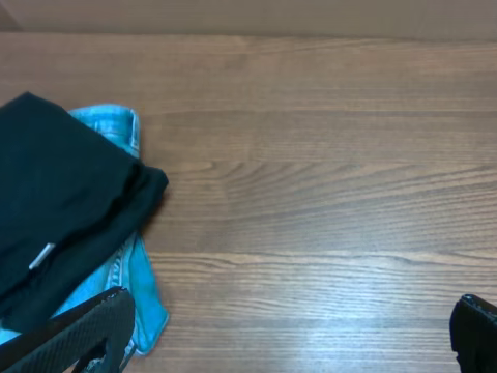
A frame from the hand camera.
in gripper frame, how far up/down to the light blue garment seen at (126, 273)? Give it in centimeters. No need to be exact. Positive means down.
15
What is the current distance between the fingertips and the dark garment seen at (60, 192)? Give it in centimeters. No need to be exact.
33
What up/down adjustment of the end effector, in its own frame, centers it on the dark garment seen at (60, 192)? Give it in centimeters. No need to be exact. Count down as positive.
8
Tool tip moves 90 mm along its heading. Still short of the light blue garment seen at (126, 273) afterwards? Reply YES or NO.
YES
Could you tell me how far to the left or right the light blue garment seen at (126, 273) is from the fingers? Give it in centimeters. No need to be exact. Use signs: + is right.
-17
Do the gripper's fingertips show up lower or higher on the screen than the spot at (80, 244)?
lower
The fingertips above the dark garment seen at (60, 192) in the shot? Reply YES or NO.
NO
